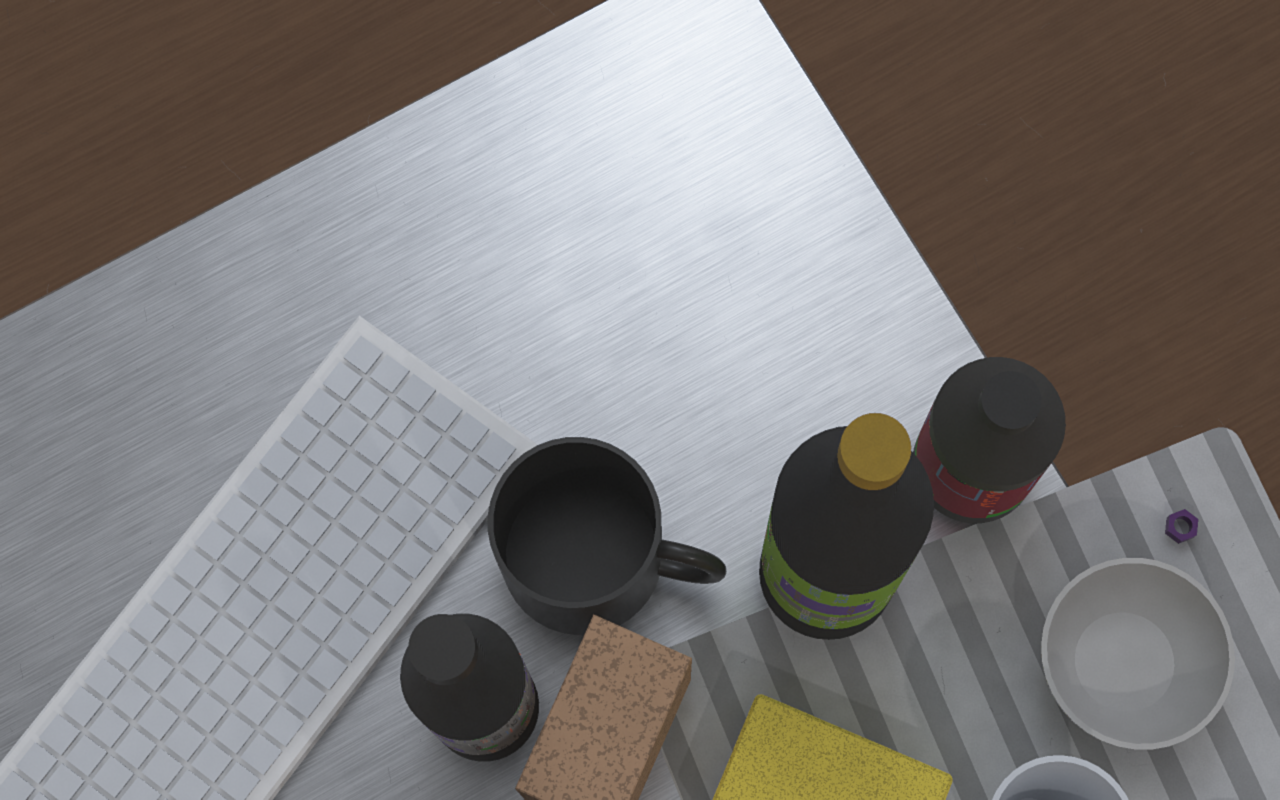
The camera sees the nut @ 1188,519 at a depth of 121 cm.
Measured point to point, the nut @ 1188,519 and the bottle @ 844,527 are 31 cm apart.
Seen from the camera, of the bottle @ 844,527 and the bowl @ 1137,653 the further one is the bowl.
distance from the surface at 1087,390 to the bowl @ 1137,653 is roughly 97 cm
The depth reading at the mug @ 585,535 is 121 cm.
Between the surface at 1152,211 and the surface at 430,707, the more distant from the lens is the surface at 1152,211.
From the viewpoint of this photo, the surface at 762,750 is 115 cm away.
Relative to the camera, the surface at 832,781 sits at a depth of 115 cm.
